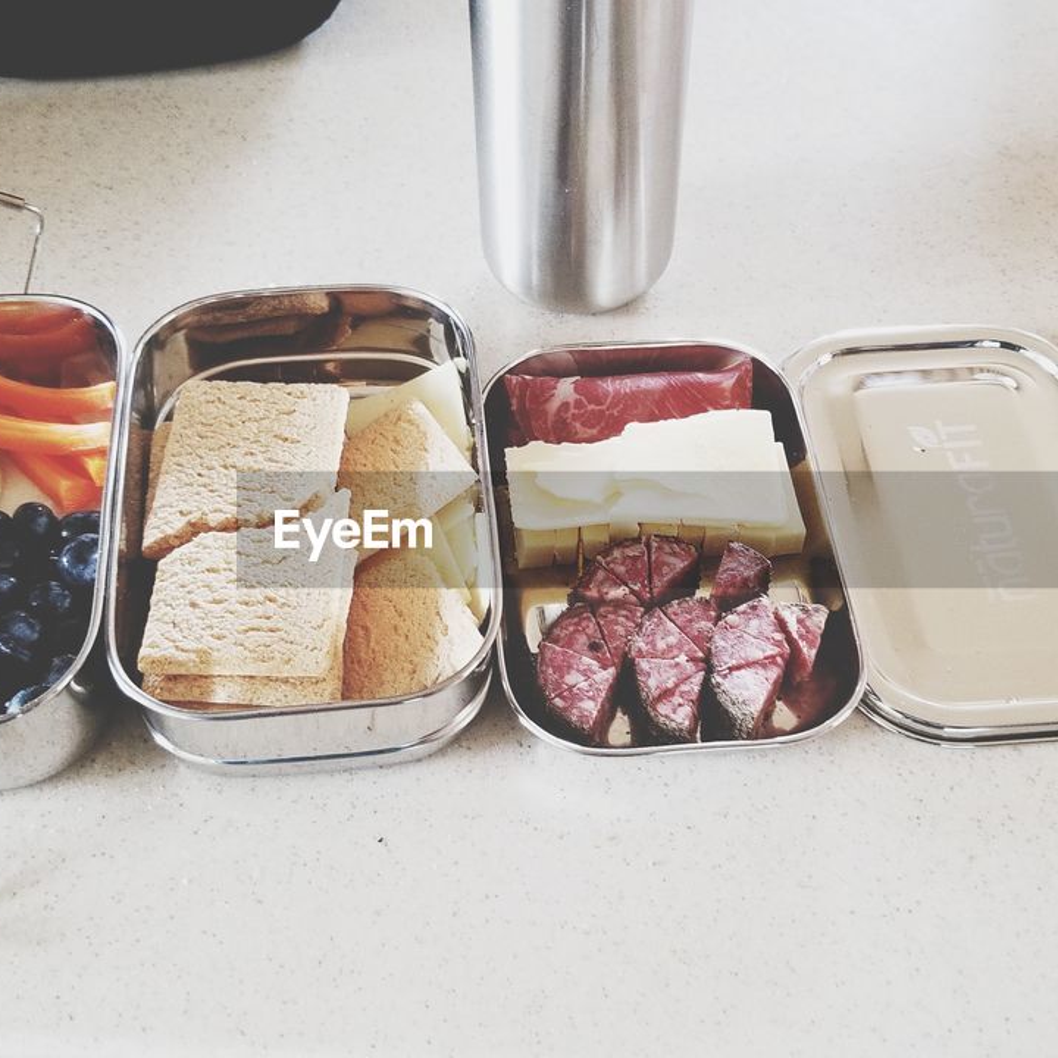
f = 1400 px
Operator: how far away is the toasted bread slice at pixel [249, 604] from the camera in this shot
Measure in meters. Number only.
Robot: 0.373
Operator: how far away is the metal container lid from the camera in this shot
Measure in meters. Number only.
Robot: 0.429
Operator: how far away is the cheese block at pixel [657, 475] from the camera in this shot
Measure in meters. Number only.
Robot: 0.410
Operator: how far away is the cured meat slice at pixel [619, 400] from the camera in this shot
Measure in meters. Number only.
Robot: 0.438
